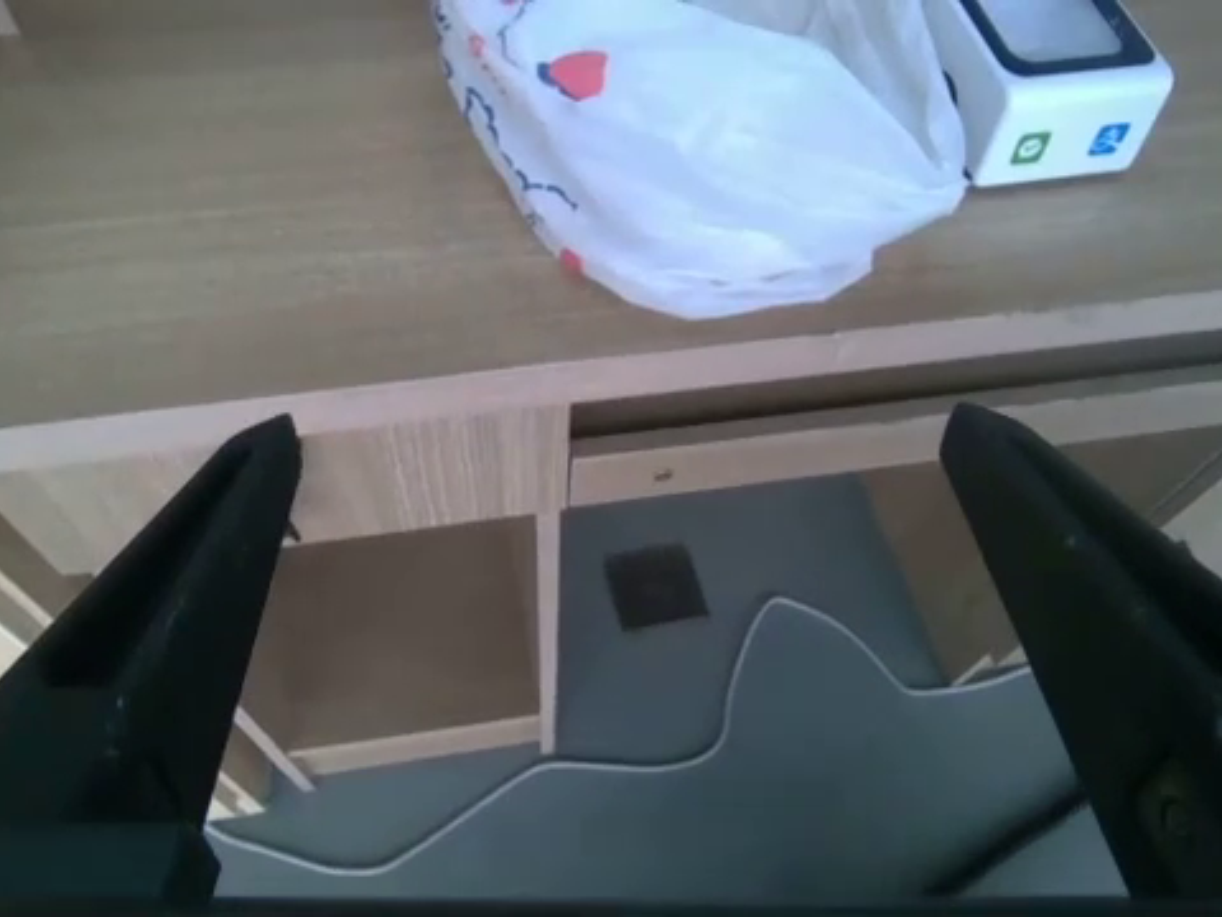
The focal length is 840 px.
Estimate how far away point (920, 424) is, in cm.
48.4
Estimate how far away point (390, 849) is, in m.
0.897
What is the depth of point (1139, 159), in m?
0.462
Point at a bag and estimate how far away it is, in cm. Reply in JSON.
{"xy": [724, 136], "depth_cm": 31.5}
